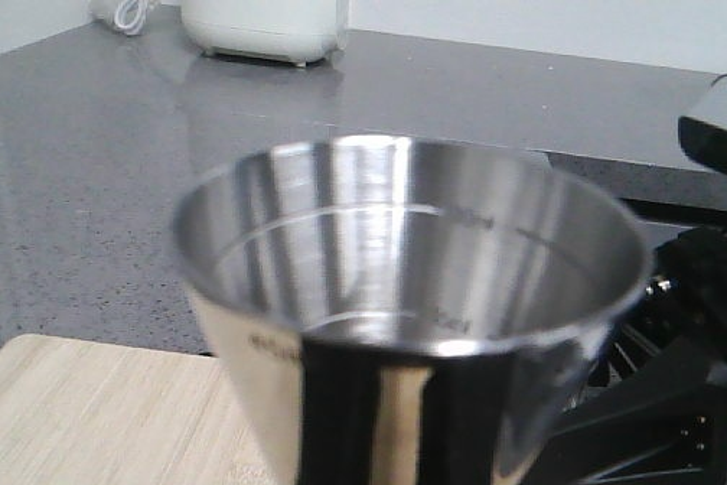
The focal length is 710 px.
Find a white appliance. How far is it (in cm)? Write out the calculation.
Position in the image: (296, 32)
Opposite edges: (188, 33), (346, 33)
Apparent size = 346 − 188 = 158 px
Physical size ≈ 20.8 cm
Distance = focal length × physical size / apparent size = 710 × 20.8 / 158 = 93.5 cm
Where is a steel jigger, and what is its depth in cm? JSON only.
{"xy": [407, 302], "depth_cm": 10.2}
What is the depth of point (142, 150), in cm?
60.9
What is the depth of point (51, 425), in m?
0.28
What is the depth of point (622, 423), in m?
0.23
